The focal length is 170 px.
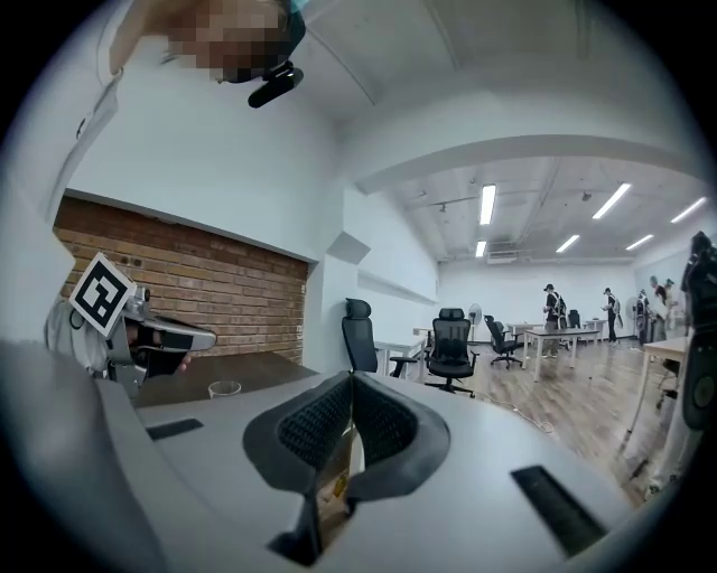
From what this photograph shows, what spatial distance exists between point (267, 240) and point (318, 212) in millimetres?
498

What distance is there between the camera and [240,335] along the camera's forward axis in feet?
2.79

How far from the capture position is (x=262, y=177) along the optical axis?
32.46 inches

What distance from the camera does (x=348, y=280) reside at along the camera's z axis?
1377mm

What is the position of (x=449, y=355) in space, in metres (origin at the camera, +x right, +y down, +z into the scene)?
(1.149, 0.825, 1.876)

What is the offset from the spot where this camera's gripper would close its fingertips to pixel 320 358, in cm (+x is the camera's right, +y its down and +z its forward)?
(-24.4, 43.3, 101.1)

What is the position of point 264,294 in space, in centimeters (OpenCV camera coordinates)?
(-58.3, 3.8, 99.6)

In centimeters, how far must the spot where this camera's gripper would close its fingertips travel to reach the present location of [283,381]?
68.1

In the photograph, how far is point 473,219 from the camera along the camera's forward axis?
111.58 inches

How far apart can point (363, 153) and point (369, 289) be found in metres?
1.39

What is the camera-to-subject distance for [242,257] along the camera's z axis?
88.1 centimetres

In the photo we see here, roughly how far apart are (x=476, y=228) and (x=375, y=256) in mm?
2871

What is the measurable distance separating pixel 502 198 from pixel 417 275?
6.638ft

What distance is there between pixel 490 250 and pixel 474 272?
732mm

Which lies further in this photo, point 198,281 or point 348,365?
point 348,365

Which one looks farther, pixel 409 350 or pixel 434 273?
pixel 434 273

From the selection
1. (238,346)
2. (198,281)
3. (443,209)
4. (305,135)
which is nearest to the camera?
(198,281)

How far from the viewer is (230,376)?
55.7cm

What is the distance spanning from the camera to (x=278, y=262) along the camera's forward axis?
1080mm

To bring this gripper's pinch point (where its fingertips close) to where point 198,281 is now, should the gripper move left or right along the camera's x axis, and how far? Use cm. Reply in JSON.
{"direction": "left", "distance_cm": 80.0}

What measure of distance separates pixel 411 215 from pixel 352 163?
6.720 ft

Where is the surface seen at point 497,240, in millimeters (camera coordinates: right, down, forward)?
(3483, -1213, 3405)

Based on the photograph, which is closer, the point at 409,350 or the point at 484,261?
the point at 409,350

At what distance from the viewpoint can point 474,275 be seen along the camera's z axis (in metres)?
4.09

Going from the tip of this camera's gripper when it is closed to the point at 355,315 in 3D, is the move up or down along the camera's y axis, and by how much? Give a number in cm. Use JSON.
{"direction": "down", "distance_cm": 13.4}

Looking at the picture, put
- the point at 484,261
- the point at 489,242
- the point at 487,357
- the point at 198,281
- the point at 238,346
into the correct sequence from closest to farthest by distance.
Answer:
the point at 198,281 → the point at 238,346 → the point at 487,357 → the point at 489,242 → the point at 484,261

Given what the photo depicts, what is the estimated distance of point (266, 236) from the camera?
875mm
